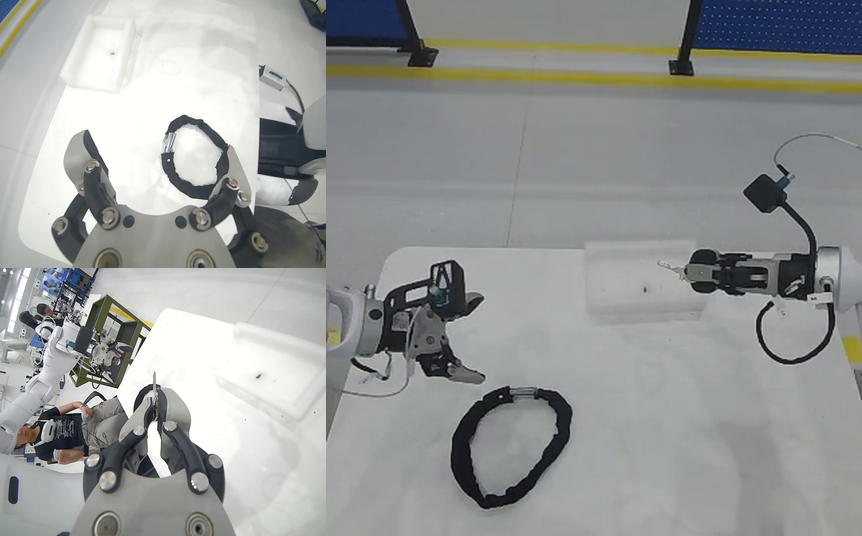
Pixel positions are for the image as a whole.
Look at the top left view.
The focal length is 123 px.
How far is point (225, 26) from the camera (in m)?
0.431
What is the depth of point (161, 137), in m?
0.330
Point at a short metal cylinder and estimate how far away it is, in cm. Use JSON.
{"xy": [170, 144], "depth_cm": 29.5}
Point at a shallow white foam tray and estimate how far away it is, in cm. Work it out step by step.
Position in the image: (97, 54)
Edge pixels: (73, 45), (129, 59)
Size in the image = √((129 - 73)² + (59 - 45)²) = 58 px
Actual size ≈ 17.0 cm
Depth = focal length × actual size / size in the image = 123 × 17.0 / 58 = 36.1 cm
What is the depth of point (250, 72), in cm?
38.9
